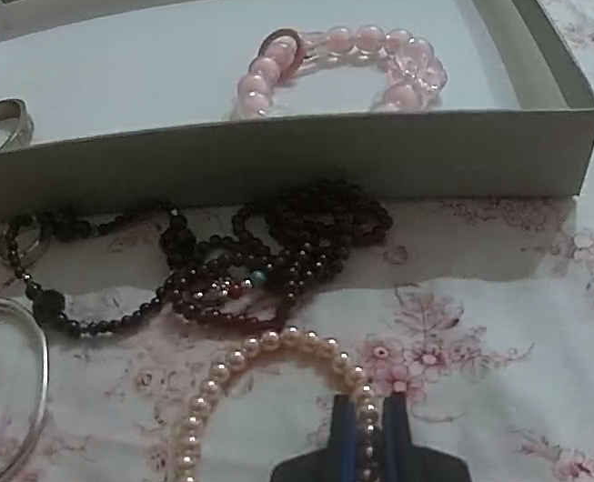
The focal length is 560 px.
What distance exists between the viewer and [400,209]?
17.3cm

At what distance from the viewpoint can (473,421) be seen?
0.405ft

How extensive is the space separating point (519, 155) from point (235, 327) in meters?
0.097

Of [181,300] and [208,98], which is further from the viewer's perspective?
[208,98]

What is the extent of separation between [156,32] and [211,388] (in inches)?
8.76

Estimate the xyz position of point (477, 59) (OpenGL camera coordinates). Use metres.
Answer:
(0.078, 0.083, -0.232)

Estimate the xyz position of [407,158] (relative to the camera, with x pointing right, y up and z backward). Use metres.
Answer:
(0.032, 0.024, -0.161)

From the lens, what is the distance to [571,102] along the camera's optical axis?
166mm

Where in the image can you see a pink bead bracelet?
(344, 67)

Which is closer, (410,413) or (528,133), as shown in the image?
(410,413)

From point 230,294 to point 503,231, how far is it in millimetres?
84

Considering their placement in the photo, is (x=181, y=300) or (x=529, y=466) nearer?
(x=529, y=466)

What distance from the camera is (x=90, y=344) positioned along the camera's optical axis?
0.154m

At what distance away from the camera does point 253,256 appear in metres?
0.163

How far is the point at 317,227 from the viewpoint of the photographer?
0.165 meters

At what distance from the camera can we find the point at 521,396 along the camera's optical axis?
0.126 m

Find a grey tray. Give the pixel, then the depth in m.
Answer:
(207,181), 0.173 m

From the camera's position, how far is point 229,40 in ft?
0.877

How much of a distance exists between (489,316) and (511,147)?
0.051 m

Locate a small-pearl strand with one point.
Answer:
[271,422]
